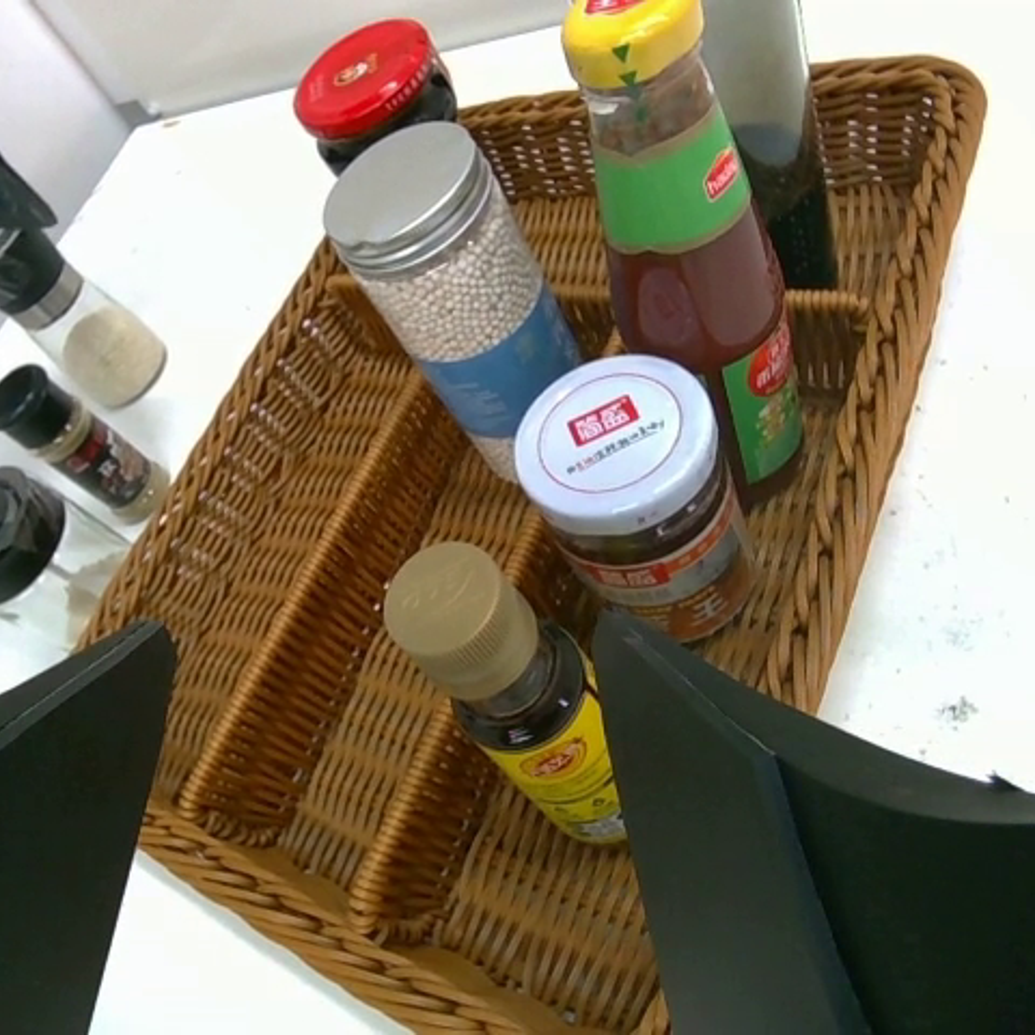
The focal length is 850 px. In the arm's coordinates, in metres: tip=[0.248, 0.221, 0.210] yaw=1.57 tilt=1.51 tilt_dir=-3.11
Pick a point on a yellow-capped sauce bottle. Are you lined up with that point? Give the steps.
Yellow-capped sauce bottle: at (518, 680)
Going straight down, the gripper lands at: (652, 875)
Error right in the image ≈ 0.005 m, after correcting for the viewing angle (in raw pixels, the point is left of the landing spot)
Error up in the image ≈ 0.013 m
Image right, in the arm's axes = (cos(yaw), sin(yaw)) = (cos(1.57), sin(1.57)) = (0.001, 1.000)
Image up, in the arm's axes = (-sin(yaw), cos(yaw)) = (-1.000, 0.001)
Move = error right × image right + error up × image up = 0.005 × (0.001, 1.000) + 0.013 × (-1.000, 0.001) = (-0.013, 0.005) m
Goal = tip + move = (0.248, 0.221) + (-0.013, 0.005) = (0.235, 0.226) m
Length of the move = √((-0.013)² + 0.005²) = 0.014 m
Lined up (within 0.02 m)? 0.014 < 0.02, so yes
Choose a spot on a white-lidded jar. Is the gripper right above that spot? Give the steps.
White-lidded jar: at (617, 462)
Going straight down, the gripper lands at: (652, 875)
Error right in the image ≈ 0.032 m, after correcting for the viewing angle (in raw pixels, the point is left of the landing spot)
Error up in the image ≈ 0.089 m
Image right, in the arm's axes = (cos(yaw), sin(yaw)) = (cos(1.57), sin(1.57)) = (0.001, 1.000)
Image up, in the arm's axes = (-sin(yaw), cos(yaw)) = (-1.000, 0.001)
Move = error right × image right + error up × image up = 0.032 × (0.001, 1.000) + 0.089 × (-1.000, 0.001) = (-0.089, 0.032) m
Goal = tip + move = (0.248, 0.221) + (-0.089, 0.032) = (0.159, 0.253) m
Length of the move = √((-0.089)² + 0.032²) = 0.095 m
Lined up (within 0.02 m)? 0.095 ≥ 0.02, so no
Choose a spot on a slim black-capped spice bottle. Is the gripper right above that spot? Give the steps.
Slim black-capped spice bottle: at (29, 408)
Going straight down, the gripper lands at: (652, 875)
Error right in the image ≈ -0.251 m
Error up in the image ≈ 0.232 m
Image right, in the arm's axes = (cos(yaw), sin(yaw)) = (cos(1.57), sin(1.57)) = (0.001, 1.000)
Image up, in the arm's axes = (-sin(yaw), cos(yaw)) = (-1.000, 0.001)
Move = error right × image right + error up × image up = -0.251 × (0.001, 1.000) + 0.232 × (-1.000, 0.001) = (-0.232, -0.251) m
Goal = tip + move = (0.248, 0.221) + (-0.232, -0.251) = (0.016, -0.030) m
Length of the move = √((-0.232)² + (-0.251)²) = 0.342 m
Lined up (within 0.02 m)? 0.342 ≥ 0.02, so no
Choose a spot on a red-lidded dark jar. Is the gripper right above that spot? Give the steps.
Red-lidded dark jar: at (378, 85)
Going straight down, the gripper lands at: (652, 875)
Error right in the image ≈ -0.025 m
Error up in the image ≈ 0.282 m
Image right, in the arm's axes = (cos(yaw), sin(yaw)) = (cos(1.57), sin(1.57)) = (0.001, 1.000)
Image up, in the arm's axes = (-sin(yaw), cos(yaw)) = (-1.000, 0.001)
Move = error right × image right + error up × image up = -0.025 × (0.001, 1.000) + 0.282 × (-1.000, 0.001) = (-0.282, -0.025) m
Goal = tip + move = (0.248, 0.221) + (-0.282, -0.025) = (-0.034, 0.196) m
Length of the move = √((-0.282)² + (-0.025)²) = 0.283 m
Lined up (within 0.02 m)? 0.283 ≥ 0.02, so no
